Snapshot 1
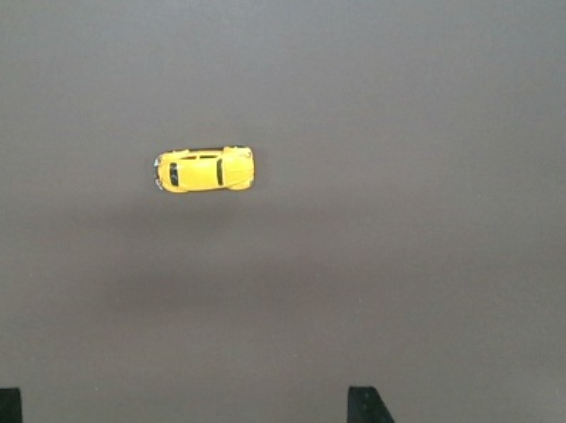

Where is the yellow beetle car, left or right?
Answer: left
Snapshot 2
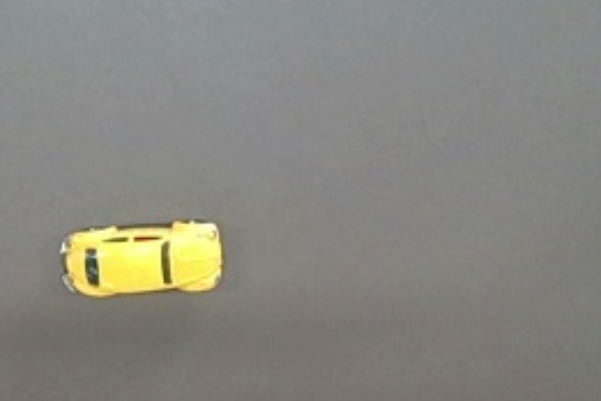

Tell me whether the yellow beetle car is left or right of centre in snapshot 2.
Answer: left
